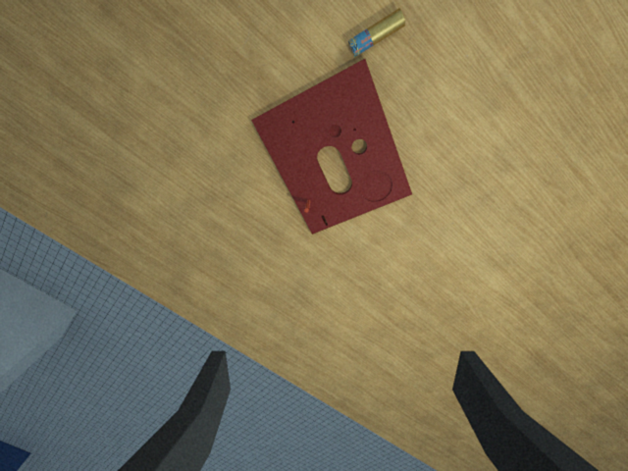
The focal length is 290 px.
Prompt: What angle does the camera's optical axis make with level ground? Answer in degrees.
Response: 62°

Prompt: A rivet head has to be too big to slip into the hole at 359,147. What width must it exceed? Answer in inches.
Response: 1 in

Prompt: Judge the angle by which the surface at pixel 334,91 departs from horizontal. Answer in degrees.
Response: 0°

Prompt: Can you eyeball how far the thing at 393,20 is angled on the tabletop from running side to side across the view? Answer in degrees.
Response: 29°

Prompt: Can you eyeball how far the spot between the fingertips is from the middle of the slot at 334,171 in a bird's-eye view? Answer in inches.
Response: 1 in

